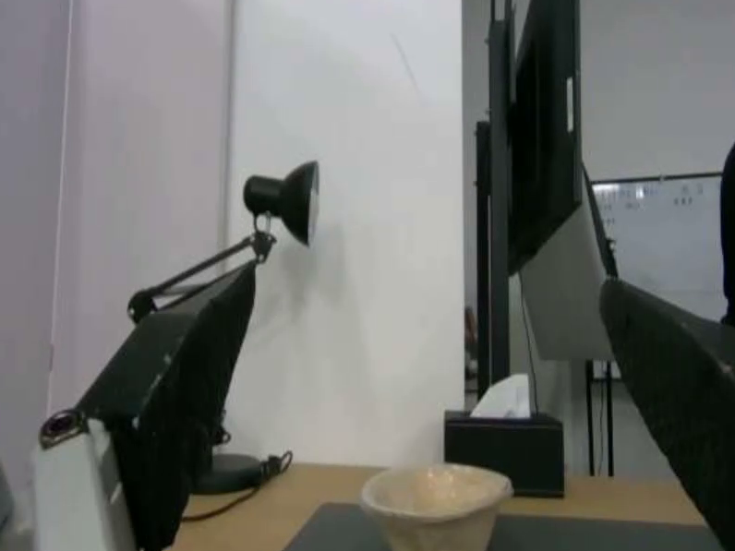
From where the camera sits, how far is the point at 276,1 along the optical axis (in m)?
1.057

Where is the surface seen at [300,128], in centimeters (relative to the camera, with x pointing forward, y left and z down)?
(102.3, 14.9, -24.7)

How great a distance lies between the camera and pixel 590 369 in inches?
102.70

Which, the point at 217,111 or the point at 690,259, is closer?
the point at 217,111

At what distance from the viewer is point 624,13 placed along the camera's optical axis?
2903 mm

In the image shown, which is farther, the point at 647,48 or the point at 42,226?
the point at 647,48

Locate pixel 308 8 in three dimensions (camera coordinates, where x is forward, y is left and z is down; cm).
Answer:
(104.2, 13.2, -45.7)

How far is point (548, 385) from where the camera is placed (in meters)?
2.932

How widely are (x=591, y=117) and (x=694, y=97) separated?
2.071 ft

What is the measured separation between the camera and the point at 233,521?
24.68 inches

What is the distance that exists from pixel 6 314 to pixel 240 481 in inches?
22.92

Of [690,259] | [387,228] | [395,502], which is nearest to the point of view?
[395,502]

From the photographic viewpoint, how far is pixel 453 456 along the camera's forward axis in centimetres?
73.7

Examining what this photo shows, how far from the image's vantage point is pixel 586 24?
2951 mm

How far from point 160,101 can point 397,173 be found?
55.2 centimetres

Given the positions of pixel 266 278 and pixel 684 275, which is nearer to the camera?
pixel 266 278

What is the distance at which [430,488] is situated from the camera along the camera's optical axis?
571 mm

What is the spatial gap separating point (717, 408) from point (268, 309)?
95.8 centimetres

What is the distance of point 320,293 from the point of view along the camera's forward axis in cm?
98.0

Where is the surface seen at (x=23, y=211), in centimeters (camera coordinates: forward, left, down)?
(97.2, 72.0, -10.0)

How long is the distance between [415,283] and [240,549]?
53.4 centimetres

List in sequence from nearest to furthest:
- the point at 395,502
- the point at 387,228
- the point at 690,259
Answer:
the point at 395,502 → the point at 387,228 → the point at 690,259

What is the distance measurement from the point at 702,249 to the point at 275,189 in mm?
2728
